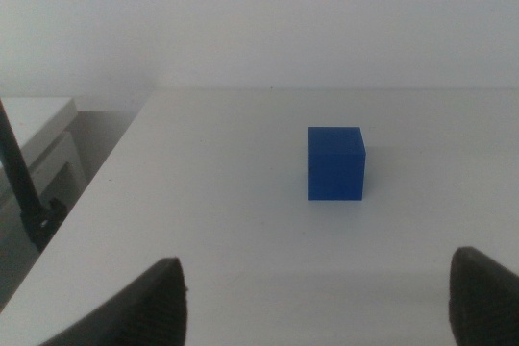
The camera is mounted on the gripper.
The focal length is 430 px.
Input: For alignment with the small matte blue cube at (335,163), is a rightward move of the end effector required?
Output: Yes.
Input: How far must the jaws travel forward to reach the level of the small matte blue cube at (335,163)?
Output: 249 millimetres.
